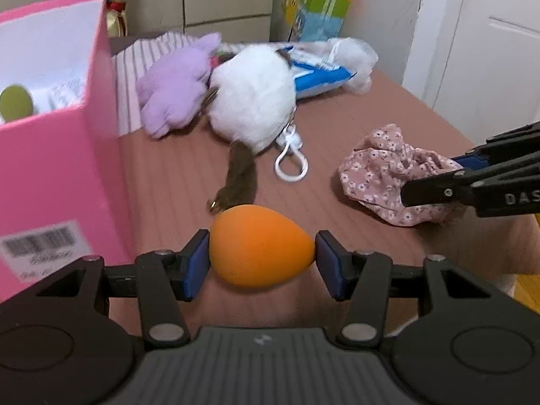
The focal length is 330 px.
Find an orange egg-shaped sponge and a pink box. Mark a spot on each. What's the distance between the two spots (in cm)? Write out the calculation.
Orange egg-shaped sponge: at (258, 249), depth ≈ 13.7 cm
Pink box: at (3, 203), depth ≈ 10.7 cm
Gap across the image ≈ 10.9 cm
Depth gap = 13.7 − 10.7 = 3.0 cm
Distance = √(gap across the image² + depth gap²) = √(10.9² + 3.0²) = 11.3 cm
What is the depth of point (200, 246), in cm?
13.4
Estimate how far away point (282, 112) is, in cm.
25.3
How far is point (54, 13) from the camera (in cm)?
29.0
